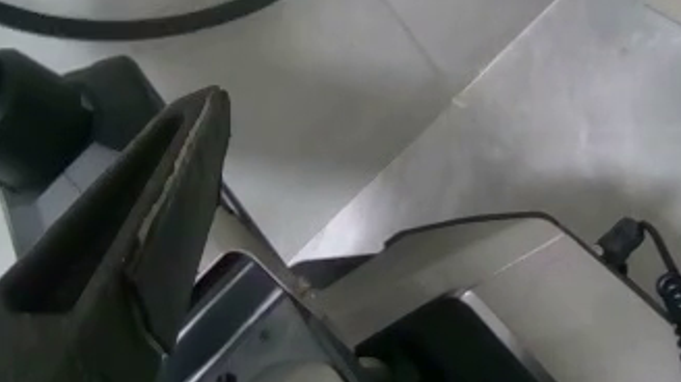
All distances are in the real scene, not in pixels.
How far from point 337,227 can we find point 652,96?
484 mm

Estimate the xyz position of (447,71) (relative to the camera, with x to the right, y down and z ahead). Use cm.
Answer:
(14.6, -16.3, 91.3)

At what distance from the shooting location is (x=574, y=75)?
865mm

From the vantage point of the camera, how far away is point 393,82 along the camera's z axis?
0.89 m

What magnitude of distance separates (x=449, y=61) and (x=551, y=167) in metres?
0.20

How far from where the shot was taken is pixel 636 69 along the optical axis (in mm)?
816

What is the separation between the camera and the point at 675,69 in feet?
2.58

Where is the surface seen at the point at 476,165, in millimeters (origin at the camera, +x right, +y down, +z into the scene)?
(187, -36, 923)

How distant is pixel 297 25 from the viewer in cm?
80.1

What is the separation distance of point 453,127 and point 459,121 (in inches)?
0.49

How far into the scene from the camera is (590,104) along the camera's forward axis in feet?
2.76

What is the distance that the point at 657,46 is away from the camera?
81.2 centimetres

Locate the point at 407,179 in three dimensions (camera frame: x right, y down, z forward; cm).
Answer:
(9.9, -1.7, 98.6)

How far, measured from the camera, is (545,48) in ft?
2.96

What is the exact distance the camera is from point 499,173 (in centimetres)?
90.5
